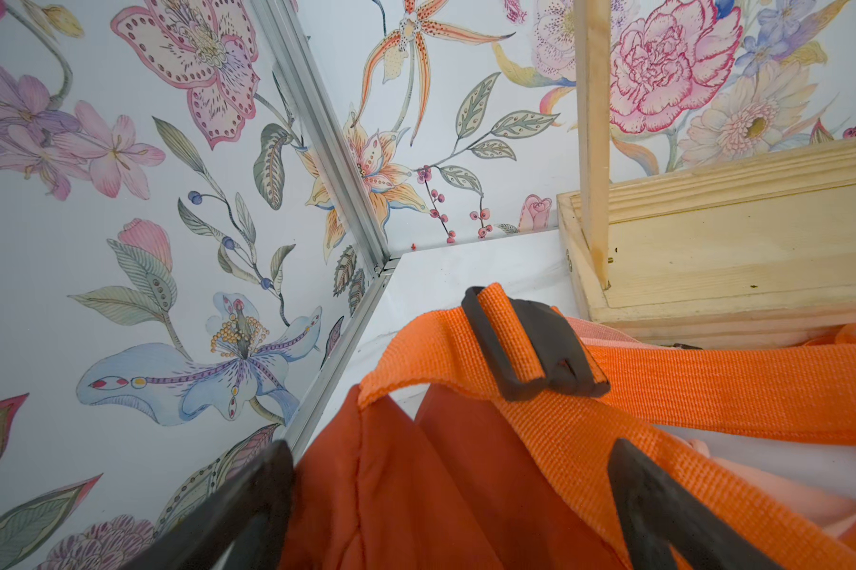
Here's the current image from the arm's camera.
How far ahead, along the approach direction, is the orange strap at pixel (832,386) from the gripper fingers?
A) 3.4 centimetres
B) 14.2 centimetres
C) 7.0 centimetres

A

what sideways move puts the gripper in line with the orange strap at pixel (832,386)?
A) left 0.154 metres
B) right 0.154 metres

B

